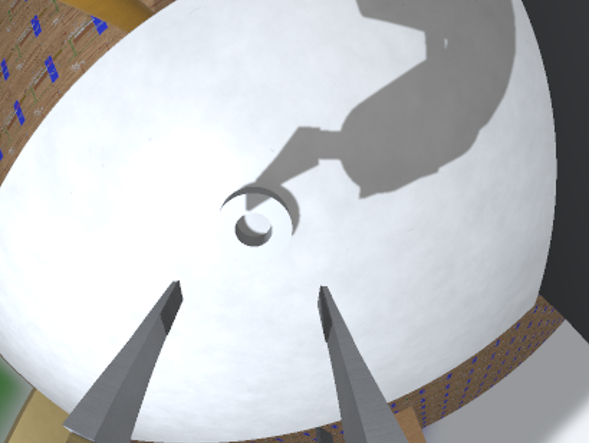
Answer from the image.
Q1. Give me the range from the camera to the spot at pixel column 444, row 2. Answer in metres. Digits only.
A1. 0.157

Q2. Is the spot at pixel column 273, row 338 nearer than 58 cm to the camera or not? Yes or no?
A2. yes

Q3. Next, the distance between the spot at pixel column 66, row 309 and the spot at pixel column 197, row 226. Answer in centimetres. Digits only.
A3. 28.2

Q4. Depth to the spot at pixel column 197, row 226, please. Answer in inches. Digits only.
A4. 8.8

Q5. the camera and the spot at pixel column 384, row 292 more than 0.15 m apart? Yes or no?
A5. yes

